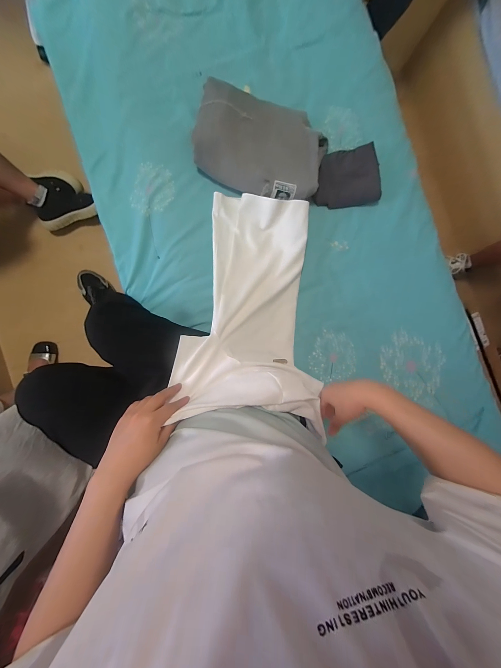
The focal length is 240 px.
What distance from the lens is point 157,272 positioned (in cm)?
67.4

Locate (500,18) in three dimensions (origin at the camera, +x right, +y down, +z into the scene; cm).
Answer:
(108.8, -137.2, 102.2)

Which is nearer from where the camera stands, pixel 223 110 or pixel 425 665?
pixel 425 665

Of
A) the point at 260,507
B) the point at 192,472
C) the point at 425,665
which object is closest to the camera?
the point at 425,665

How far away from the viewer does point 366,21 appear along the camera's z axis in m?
0.779

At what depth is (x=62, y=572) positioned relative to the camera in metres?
0.315

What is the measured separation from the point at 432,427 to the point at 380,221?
665 millimetres

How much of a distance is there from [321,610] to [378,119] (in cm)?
111.9

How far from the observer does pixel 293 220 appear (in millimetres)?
679

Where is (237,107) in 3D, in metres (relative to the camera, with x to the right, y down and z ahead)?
(-0.033, -0.592, 0.615)

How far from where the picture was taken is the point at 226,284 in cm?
61.2

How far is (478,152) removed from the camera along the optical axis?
1.197 m

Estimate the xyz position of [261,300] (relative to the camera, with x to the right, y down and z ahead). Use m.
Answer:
(0.029, -0.087, 0.620)

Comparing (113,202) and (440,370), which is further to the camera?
(440,370)

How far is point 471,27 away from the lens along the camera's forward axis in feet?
3.528

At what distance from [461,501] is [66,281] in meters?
1.326

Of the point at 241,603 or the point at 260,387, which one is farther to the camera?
the point at 260,387

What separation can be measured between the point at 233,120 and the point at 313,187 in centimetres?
27.2

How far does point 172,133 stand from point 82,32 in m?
0.391

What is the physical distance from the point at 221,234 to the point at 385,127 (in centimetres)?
64.9

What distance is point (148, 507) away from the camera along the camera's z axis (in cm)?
30.0

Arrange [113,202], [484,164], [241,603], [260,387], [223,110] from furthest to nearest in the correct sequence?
[484,164]
[113,202]
[223,110]
[260,387]
[241,603]

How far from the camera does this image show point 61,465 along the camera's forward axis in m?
0.808
